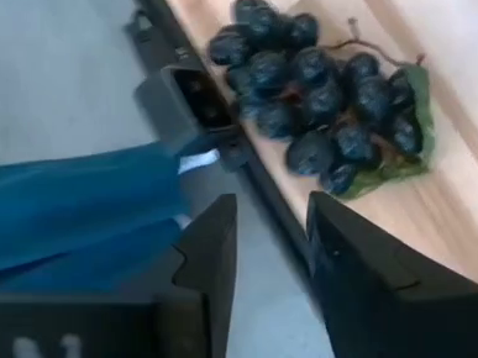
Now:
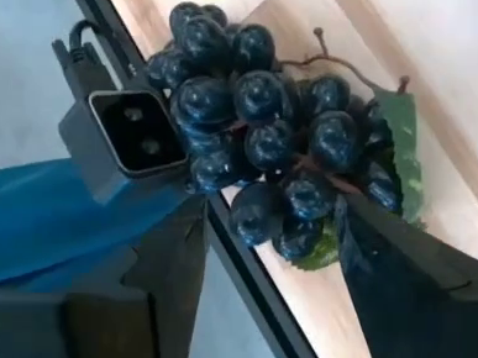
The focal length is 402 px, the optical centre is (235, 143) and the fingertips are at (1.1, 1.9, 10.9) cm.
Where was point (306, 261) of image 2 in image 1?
[344, 194]
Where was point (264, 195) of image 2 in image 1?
[318, 141]
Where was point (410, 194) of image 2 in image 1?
[428, 137]
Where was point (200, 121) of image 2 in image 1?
[262, 86]
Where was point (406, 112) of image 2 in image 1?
[424, 80]
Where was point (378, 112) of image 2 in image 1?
[402, 80]
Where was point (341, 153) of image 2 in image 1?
[378, 108]
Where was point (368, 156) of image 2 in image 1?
[394, 112]
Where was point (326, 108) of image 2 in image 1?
[365, 75]
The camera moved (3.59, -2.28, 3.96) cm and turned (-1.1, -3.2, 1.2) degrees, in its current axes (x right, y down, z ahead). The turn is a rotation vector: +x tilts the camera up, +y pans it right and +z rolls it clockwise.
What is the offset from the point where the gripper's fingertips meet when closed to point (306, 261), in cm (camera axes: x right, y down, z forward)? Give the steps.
In image 1: (344, 194)
Lens distortion: small
Corrected for the turn = (344, 194) rotated by (1.1, 3.2, -1.2) degrees = (369, 184)
Disparity in y = 184 - 261 = -77 px
Pixels from centre = 184 - 143 = 41 px
Depth = (focal length × move down - pixels from centre × move ahead) / disparity = (402 × (-2.28) - 41 × 3.96) / (-77) = (-916.56 - 162.36) / (-77) = -1078.92 / (-77) = 14.0 cm
Right of the camera = (x - centre x) × depth / focal length = (306 - 235) × 14.0 / 402 = 2.5 cm
Down from the camera = (y - centre y) × depth / focal length = (261 - 143) × 14.0 / 402 = 4.1 cm
From the fingertips = (right, down, depth) - fingertips = (2.5, 4.1, 14.0) - (1.1, 1.9, 10.9) = (1.4, 2.2, 3.1) cm
Between the fingers? no
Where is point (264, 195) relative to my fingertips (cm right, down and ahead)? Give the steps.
In image 1: (318, 141)
Lens distortion: small
Corrected for the turn = (318, 141) rotated by (1.1, 3.2, -1.2) degrees = (342, 131)
Disparity in x = 342 - 264 = 78 px
Pixels from centre = 342 - 235 = 107 px
Depth = (focal length × move right - pixels from centre × move ahead) / disparity = (402 × 3.59 - 107 × 3.96) / 78 = (1443.18 - 423.72) / 78 = 1019.46 / 78 = 13.1 cm
Right of the camera = (x - centre x) × depth / focal length = (264 - 235) × 13.1 / 402 = 0.9 cm
Down from the camera = (y - centre y) × depth / focal length = (195 - 143) × 13.1 / 402 = 1.7 cm
From the fingertips = (right, down, depth) - fingertips = (0.9, 1.7, 13.1) - (1.1, 1.9, 10.9) = (-0.2, -0.2, 2.2) cm
Between the fingers? no
